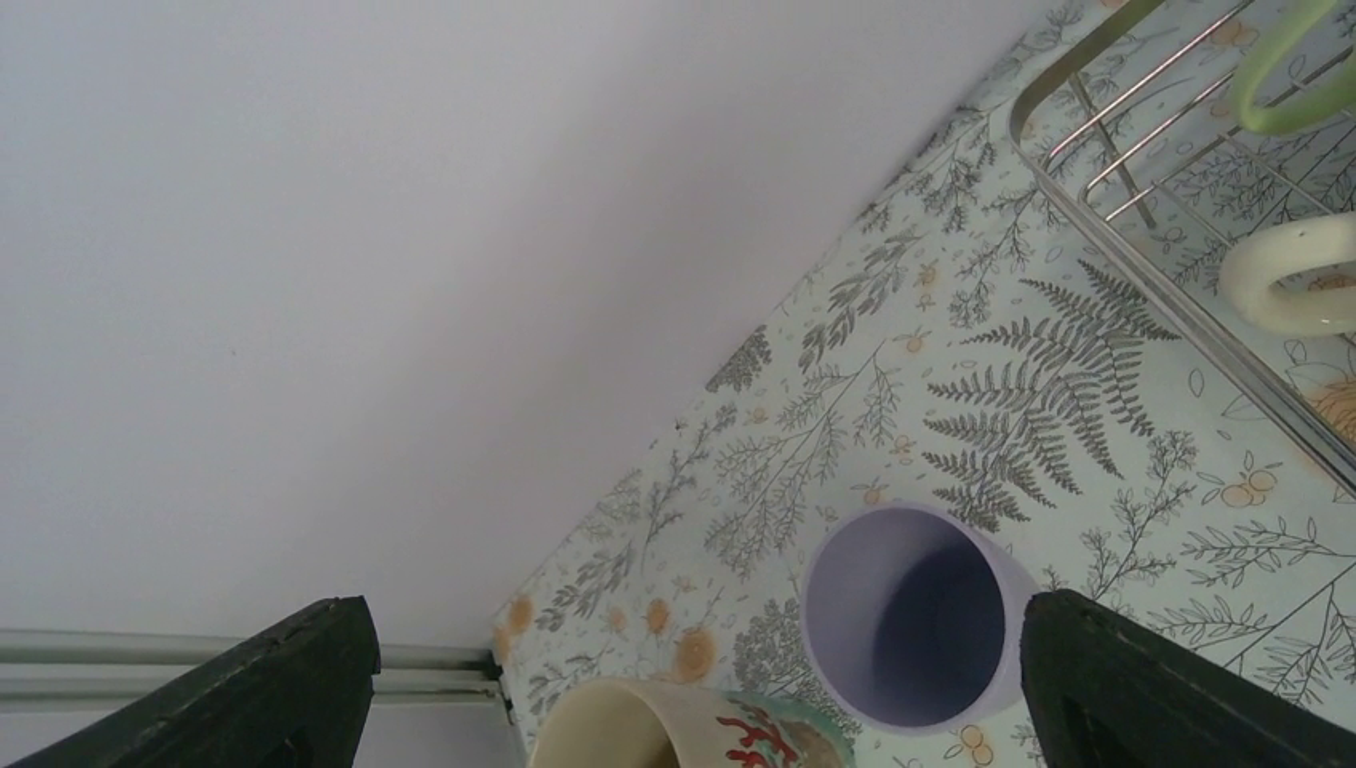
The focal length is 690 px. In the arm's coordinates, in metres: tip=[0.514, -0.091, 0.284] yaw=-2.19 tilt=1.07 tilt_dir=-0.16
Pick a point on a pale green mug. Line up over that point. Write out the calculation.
Pale green mug: pixel (1273, 120)
Going straight down, the gripper lands at: (1117, 694)
Error right in the picture ~ 0.116 m
Error up in the picture ~ 0.203 m
Picture right, in the arm's axes = (cos(yaw), sin(yaw)) = (cos(-2.19), sin(-2.19)) = (-0.580, -0.814)
Picture up, in the arm's axes = (-sin(yaw), cos(yaw)) = (0.814, -0.580)
Move = error right * picture right + error up * picture up = 0.116 * (-0.580, -0.814) + 0.203 * (0.814, -0.580) = (0.098, -0.212) m
New position = tip + move = (0.514, -0.091) + (0.098, -0.212) = (0.612, -0.303) m
Length of the move = sqrt(0.098**2 + (-0.212)**2) = 0.234 m
Lined up before the move (within 0.02 m)? 0.234 >= 0.02, so no
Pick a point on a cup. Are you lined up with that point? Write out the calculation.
Cup: pixel (624, 724)
Going straight down, the gripper lands at: (1117, 694)
Error right in the picture ~ -0.162 m
Error up in the picture ~ -0.010 m
Picture right, in the arm's axes = (cos(yaw), sin(yaw)) = (cos(-2.19), sin(-2.19)) = (-0.580, -0.814)
Picture up, in the arm's axes = (-sin(yaw), cos(yaw)) = (0.814, -0.580)
Move = error right * picture right + error up * picture up = -0.162 * (-0.580, -0.814) + (-0.010) * (0.814, -0.580) = (0.086, 0.138) m
New position = tip + move = (0.514, -0.091) + (0.086, 0.138) = (0.600, 0.047) m
Length of the move = sqrt(0.086**2 + 0.138**2) = 0.163 m
Lined up (within 0.02 m)? 0.163 >= 0.02, so no
